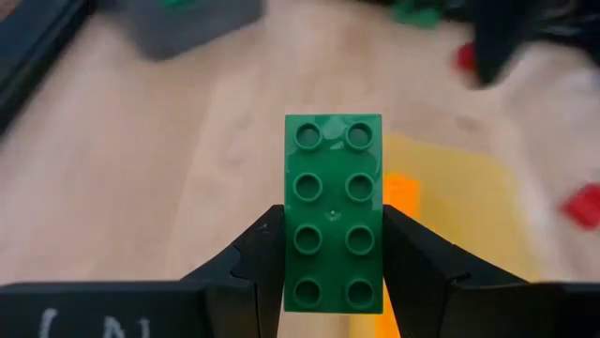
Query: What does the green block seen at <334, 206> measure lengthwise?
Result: 0.062 meters.
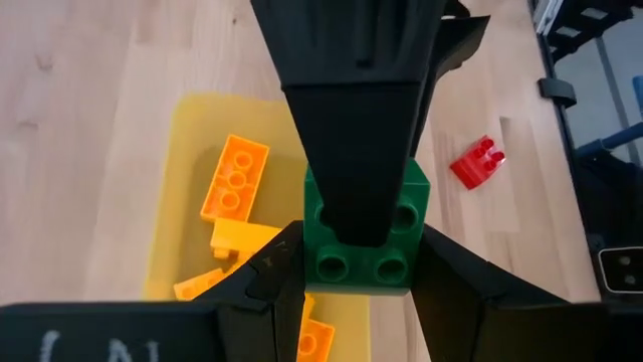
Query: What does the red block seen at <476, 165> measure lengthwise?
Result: 0.048 meters.
